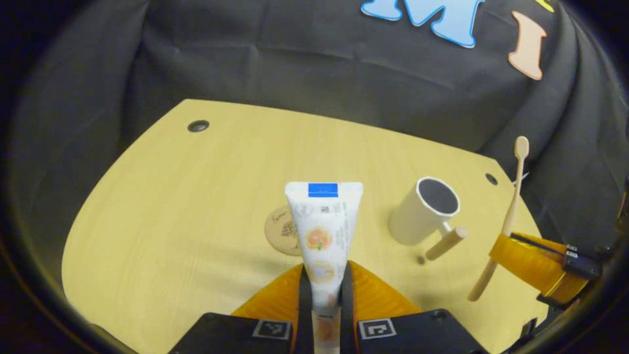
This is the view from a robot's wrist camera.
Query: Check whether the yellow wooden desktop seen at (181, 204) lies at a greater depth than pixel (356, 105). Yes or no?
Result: No.
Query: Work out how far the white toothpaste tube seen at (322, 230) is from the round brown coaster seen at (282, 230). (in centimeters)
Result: 24.0 cm.
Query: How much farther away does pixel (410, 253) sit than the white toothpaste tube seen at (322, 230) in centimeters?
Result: 21.6 cm.
